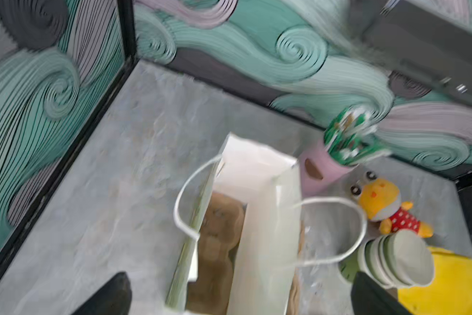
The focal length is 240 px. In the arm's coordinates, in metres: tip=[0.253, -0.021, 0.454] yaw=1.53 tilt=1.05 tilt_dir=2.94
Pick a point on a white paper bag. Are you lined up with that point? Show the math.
White paper bag: at (255, 174)
Spot straight below the gripper: (174, 302)
Error right in the picture ≈ 0.103 m
Error up in the picture ≈ 0.174 m
Picture right, in the arm's axes = (cos(yaw), sin(yaw)) = (cos(1.53), sin(1.53)) = (0.041, 0.999)
Picture up, in the arm's axes = (-sin(yaw), cos(yaw)) = (-0.999, 0.041)
Move = error right × picture right + error up × picture up = 0.103 × (0.041, 0.999) + 0.174 × (-0.999, 0.041) = (-0.170, 0.110) m
New position = tip + move = (0.253, -0.021) + (-0.170, 0.110) = (0.083, 0.089) m
Length of the move = √((-0.170)² + 0.110²) = 0.202 m
Lined up (within 0.02 m)? 0.202 ≥ 0.02, so no
